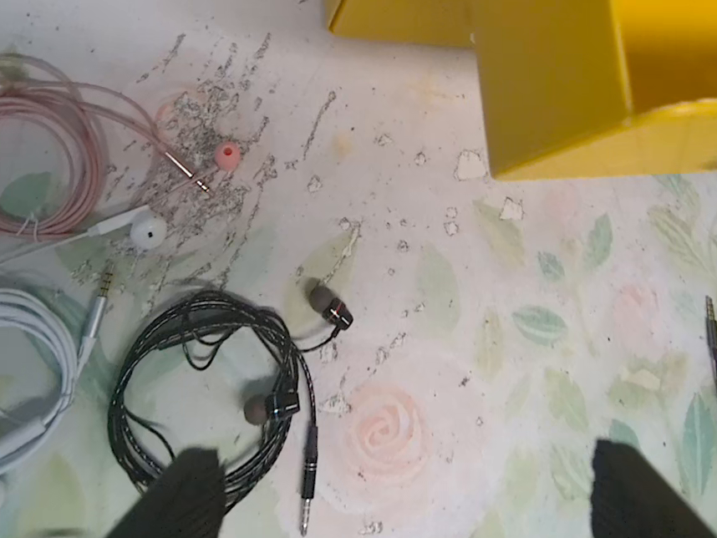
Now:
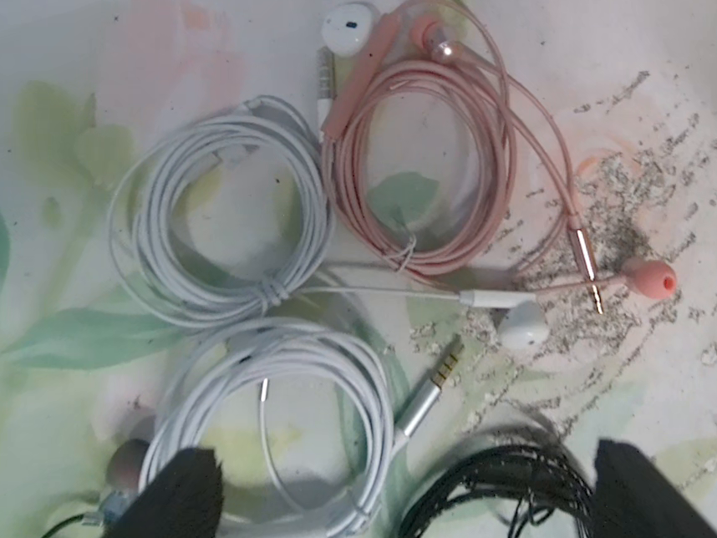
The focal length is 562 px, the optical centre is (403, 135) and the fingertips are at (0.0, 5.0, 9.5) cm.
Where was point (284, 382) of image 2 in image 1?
out of view
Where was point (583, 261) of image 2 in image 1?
[182, 170]
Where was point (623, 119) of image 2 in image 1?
[178, 70]
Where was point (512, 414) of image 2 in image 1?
[176, 289]
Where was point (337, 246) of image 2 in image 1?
out of view
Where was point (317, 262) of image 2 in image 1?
out of view
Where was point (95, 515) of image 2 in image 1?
out of view
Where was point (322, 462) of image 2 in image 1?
[37, 387]
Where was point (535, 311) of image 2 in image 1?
[149, 215]
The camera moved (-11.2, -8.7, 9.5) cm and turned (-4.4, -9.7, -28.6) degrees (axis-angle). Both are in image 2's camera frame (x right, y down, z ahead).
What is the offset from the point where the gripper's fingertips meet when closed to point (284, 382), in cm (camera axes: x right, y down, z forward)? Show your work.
Match in image 1: out of view, so can't triangulate
Estimated depth ~ 16.5 cm
Right of the camera ~ -3.5 cm
Down from the camera ~ 6.7 cm
Offset = (right, down, depth) - fingertips = (-3.5, 6.7, 16.5) - (0.0, 5.0, 9.5) = (-3.5, 1.7, 7.0) cm
Between the fingers? no
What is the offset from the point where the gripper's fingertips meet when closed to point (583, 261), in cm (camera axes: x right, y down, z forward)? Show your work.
Match in image 1: (182, 170)
Lens distortion: small
With the camera's turn undone = (182, 170) rotated by (4.4, 9.7, 28.6) degrees = (301, 45)
Parallax in x = 301 - 583 = -282 px
Pixels from centre = 301 - 403 = -102 px
Depth = (focal length * move right - pixels from centre * move ahead) / parallax = (562 * (-11.2) - (-102) * 9.5) / (-282) = (-6294.4 - (-969)) / (-282) = -5325.4 / (-282) = 18.9 cm
Right of the camera ~ 6.1 cm
Down from the camera ~ 4.0 cm
Offset = (right, down, depth) - fingertips = (6.1, 4.0, 18.9) - (0.0, 5.0, 9.5) = (6.1, -1.0, 9.4) cm
Between the fingers? no
